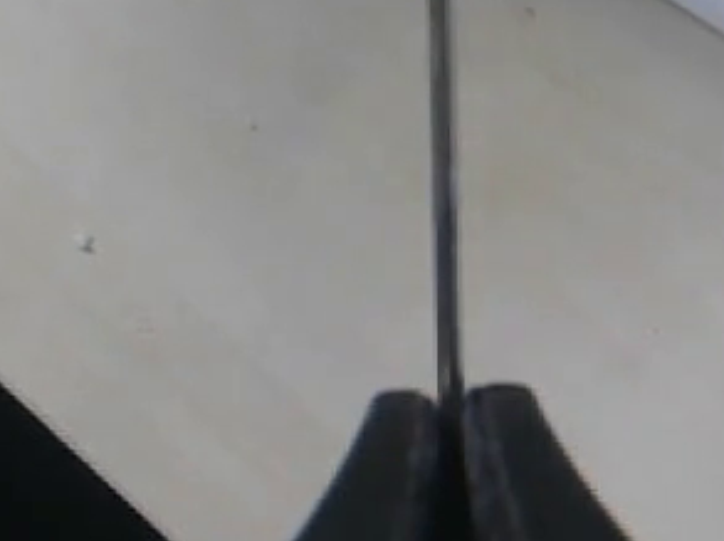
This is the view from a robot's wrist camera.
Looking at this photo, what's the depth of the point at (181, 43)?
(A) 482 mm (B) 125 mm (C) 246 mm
C
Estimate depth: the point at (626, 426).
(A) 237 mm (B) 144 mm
A
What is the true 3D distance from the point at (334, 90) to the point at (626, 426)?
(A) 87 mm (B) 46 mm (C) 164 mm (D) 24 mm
A
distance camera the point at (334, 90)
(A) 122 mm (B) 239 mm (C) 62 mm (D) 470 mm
B
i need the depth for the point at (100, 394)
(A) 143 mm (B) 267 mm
B
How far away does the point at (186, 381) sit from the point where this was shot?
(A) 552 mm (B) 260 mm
B
